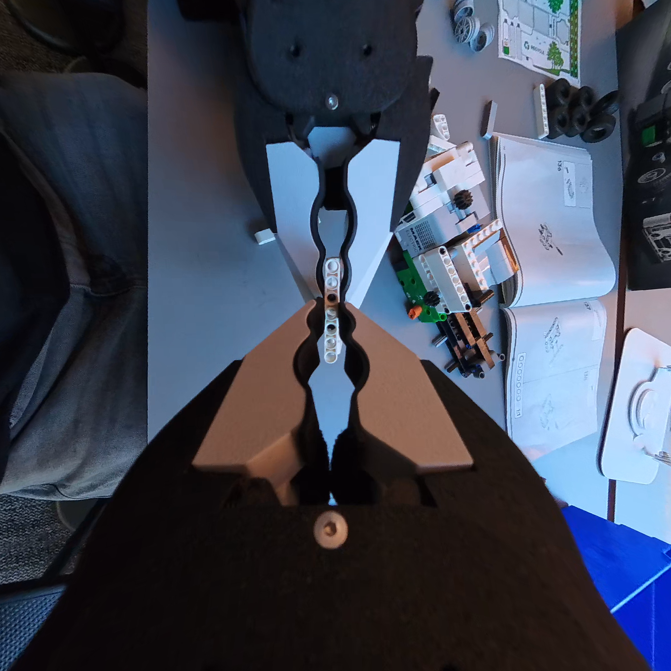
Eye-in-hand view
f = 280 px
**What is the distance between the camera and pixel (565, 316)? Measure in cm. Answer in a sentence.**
The distance between the lens and pixel (565, 316) is 34.3cm.

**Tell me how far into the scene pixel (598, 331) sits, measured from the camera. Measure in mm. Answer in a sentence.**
From the viewpoint of this photo, pixel (598, 331) is 369mm away.

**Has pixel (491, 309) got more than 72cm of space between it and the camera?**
nope

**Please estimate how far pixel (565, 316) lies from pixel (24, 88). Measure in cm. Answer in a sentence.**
The straight-line distance between pixel (565, 316) and pixel (24, 88) is 61.0cm.

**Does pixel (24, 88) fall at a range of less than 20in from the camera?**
yep

